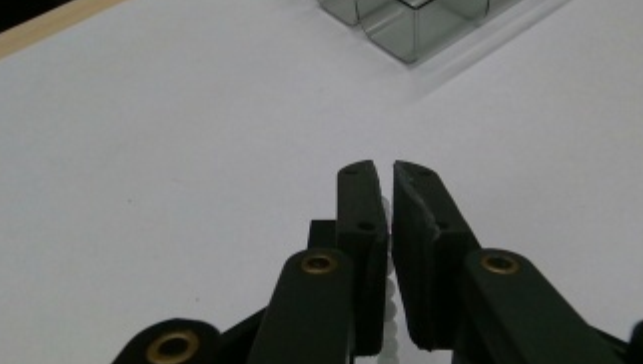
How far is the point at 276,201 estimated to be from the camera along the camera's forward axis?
0.23 metres

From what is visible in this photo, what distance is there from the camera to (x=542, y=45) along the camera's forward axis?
0.27m

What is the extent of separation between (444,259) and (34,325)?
22.1cm

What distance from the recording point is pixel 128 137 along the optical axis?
0.955ft

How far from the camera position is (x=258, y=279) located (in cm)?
21.0

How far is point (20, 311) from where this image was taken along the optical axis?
0.741 ft

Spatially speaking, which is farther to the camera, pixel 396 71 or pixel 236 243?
pixel 396 71

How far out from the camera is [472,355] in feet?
0.24

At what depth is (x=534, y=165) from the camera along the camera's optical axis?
216 millimetres

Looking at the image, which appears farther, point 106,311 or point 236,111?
point 236,111

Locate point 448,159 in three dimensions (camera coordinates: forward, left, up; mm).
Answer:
(229, -68, 12)

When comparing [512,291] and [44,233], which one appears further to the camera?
[44,233]

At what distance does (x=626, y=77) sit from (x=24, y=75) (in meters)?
0.43

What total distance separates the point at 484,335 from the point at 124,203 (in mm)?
236

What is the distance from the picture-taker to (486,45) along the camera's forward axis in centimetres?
27.7

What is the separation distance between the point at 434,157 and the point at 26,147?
0.27 meters

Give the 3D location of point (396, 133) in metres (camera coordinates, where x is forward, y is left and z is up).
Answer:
(0.248, -0.043, 0.028)
